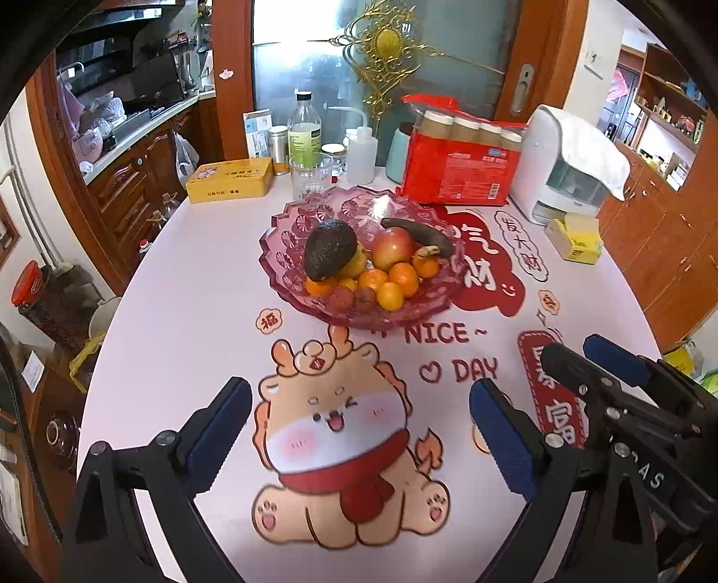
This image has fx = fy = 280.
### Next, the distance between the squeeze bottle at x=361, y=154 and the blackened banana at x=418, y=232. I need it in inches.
about 10 in

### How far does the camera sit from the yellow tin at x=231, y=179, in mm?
about 488 mm

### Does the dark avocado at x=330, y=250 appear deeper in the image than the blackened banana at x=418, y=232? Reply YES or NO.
NO

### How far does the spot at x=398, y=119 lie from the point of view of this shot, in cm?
about 58 cm

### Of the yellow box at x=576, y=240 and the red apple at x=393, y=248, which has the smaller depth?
the red apple

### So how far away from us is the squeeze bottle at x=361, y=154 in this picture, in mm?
about 533 mm

